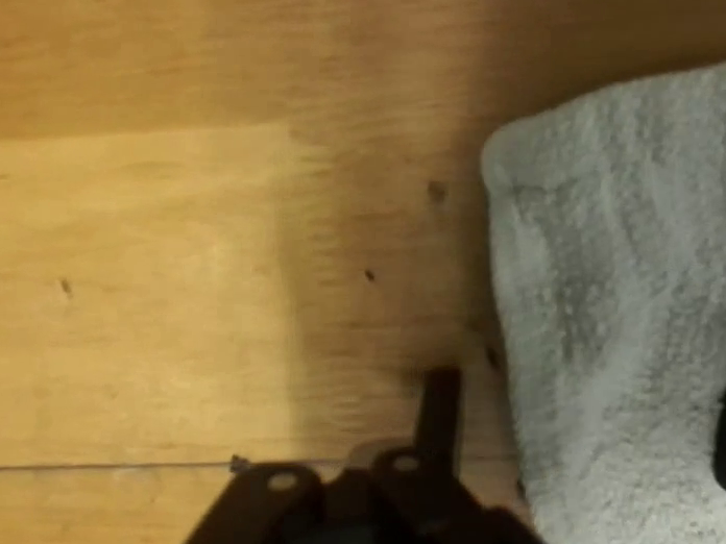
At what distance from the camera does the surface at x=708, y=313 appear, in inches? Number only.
5.5
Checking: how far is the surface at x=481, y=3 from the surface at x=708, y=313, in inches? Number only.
2.8
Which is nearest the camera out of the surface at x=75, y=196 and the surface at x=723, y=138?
surface at x=723, y=138
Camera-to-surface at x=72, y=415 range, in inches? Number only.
7.3
